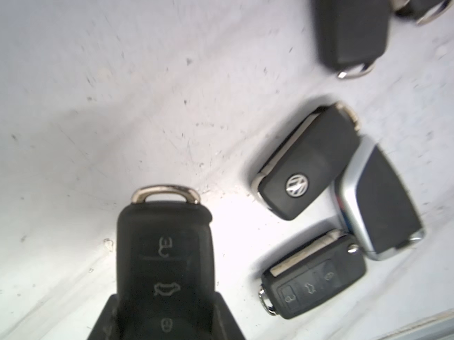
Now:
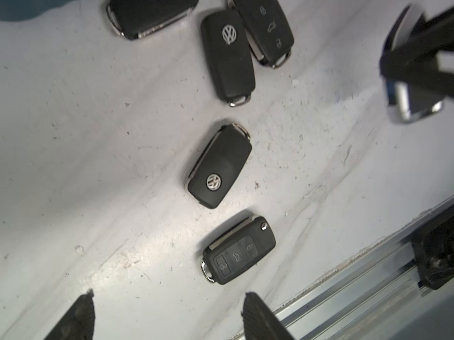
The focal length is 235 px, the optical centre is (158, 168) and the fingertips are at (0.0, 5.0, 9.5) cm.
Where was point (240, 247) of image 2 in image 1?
[316, 275]
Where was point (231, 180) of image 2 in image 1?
[322, 185]
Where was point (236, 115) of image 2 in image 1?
[341, 93]
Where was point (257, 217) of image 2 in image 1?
[343, 235]
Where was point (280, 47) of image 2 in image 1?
out of view
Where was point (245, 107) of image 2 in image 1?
[358, 81]
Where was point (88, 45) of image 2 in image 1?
out of view
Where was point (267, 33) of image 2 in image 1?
out of view
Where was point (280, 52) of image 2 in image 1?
out of view
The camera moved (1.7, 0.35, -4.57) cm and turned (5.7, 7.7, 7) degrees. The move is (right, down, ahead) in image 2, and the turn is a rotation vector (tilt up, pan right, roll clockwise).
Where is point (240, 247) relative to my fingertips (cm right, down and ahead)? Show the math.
In image 1: (316, 275)
Lens distortion: small
With the camera's turn undone = (316, 275) rotated by (-5.7, -7.7, -7) degrees = (292, 277)
Disparity in x = 292 − 240 = 52 px
Pixels from centre = 292 − 158 = 134 px
Depth = (focal length × move right − pixels from centre × move ahead) ÷ disparity = (235 × 1.7 − 134 × (-4.57)) ÷ 52 = (399.5 − (-612.38)) ÷ 52 = 1011.88 ÷ 52 = 19.5 cm
Right of the camera ≈ 6.8 cm
Down from the camera ≈ 6.1 cm
Offset = (right, down, depth) − fingertips = (6.8, 6.1, 19.5) − (0.0, 5.0, 9.5) = (6.8, 1.1, 10.0) cm
Between the fingers? no
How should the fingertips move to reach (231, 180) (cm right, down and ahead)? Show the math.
In image 1: (322, 185)
Lens distortion: small
With the camera's turn undone = (322, 185) rotated by (-5.7, -7.7, -7) degrees = (282, 189)
Disparity in x = 282 − 231 = 51 px
Pixels from centre = 282 − 158 = 124 px
Depth = (focal length × move right − pixels from centre × move ahead) ÷ disparity = (235 × 1.7 − 124 × (-4.57)) ÷ 51 = (399.5 − (-566.68)) ÷ 51 = 966.18 ÷ 51 = 18.9 cm
Right of the camera = (x − centre x) × depth ÷ focal length = (231 − 158) × 18.9 ÷ 235 = 5.9 cm
Down from the camera = (y − centre y) × depth ÷ focal length = (180 − 168) × 18.9 ÷ 235 = 1.0 cm
Offset = (right, down, depth) − fingertips = (5.9, 1.0, 18.9) − (0.0, 5.0, 9.5) = (5.9, -4.0, 9.4) cm
Between the fingers? no
